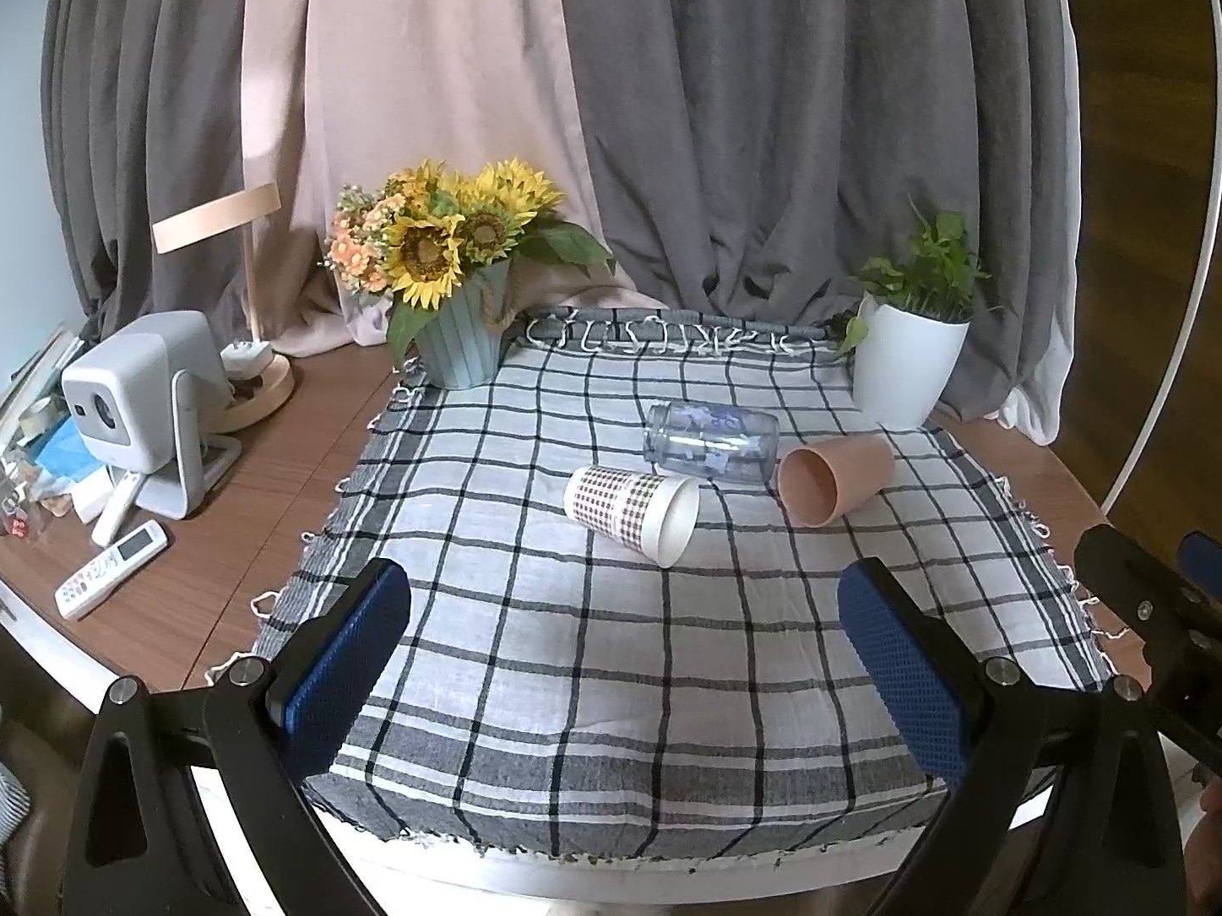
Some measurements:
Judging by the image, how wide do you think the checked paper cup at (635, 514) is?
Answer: 5.9 centimeters.
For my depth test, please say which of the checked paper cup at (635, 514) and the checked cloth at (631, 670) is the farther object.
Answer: The checked paper cup.
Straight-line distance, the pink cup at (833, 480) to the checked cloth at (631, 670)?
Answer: 24.5 centimeters.
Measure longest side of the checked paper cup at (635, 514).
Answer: 10.9 centimeters.
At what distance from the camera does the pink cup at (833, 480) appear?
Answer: 43.7 centimeters.
